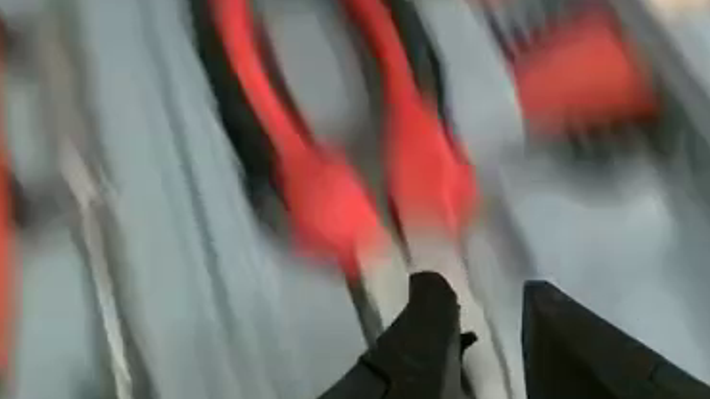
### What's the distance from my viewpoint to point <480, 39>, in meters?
roughly 0.17 m

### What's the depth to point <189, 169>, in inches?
roughly 6 in

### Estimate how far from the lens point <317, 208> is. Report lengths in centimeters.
roughly 15 cm

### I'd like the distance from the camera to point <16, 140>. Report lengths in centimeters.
roughly 17 cm

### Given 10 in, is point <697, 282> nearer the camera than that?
yep

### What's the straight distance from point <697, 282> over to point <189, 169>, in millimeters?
roughly 127 mm

